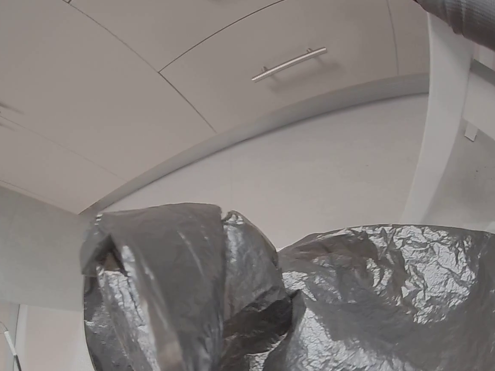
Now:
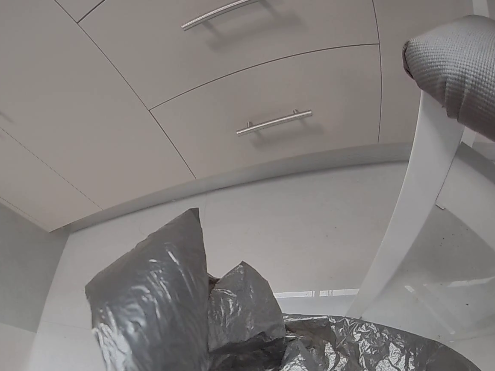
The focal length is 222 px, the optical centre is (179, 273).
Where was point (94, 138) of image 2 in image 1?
[107, 111]
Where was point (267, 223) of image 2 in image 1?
[297, 169]
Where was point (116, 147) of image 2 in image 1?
[130, 116]
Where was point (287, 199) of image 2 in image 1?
[313, 142]
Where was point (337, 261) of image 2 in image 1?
[372, 201]
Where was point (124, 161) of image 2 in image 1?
[141, 128]
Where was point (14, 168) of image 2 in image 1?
[33, 158]
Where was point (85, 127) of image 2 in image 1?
[96, 102]
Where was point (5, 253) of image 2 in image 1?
[40, 241]
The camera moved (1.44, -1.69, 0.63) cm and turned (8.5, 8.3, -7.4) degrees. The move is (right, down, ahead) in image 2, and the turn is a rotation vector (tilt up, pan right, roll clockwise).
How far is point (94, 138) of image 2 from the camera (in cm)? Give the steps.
In image 1: (107, 111)
Lens distortion: too large to triangulate
Depth ≈ 47.0 cm
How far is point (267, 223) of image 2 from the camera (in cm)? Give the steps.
In image 1: (297, 169)
Lens distortion: too large to triangulate
Depth ≈ 52.9 cm
